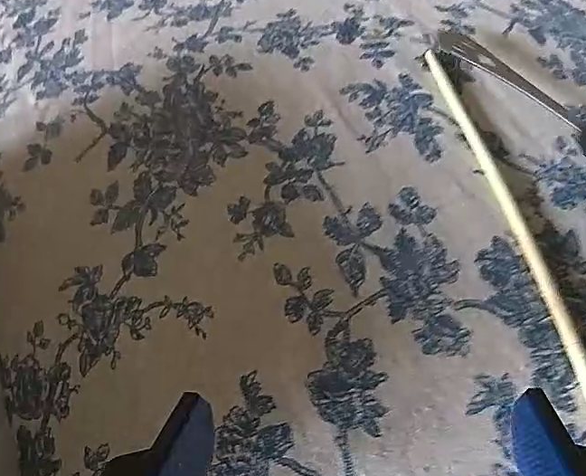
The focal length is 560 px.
> Tell me the distance between the camera and the spot at pixel 439,318.
18 cm
> From where the camera sits, does the spot at pixel 156,70 lie nearer than the spot at pixel 65,184?
no
> Could you estimate how far the spot at pixel 52,34 is from the camera?
32 cm
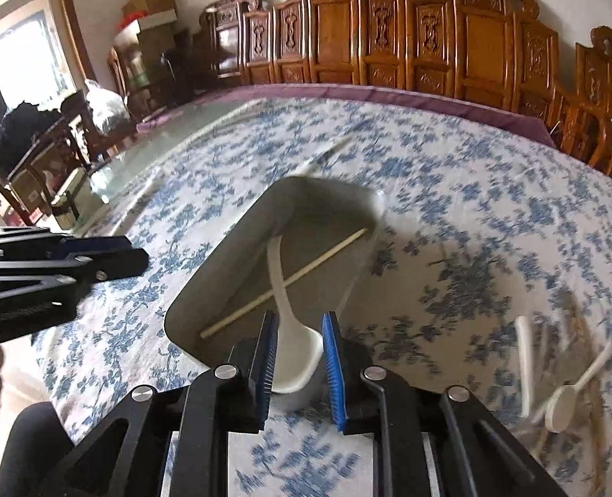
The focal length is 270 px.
> Tell me the distance between the camera and the spot at pixel 271,455.
15 cm
> From where the camera sits, does the spot at pixel 344,213 lie nearer than the spot at pixel 422,147?
yes
> Could you estimate how far the spot at pixel 467,370 is from the camera?
17 cm
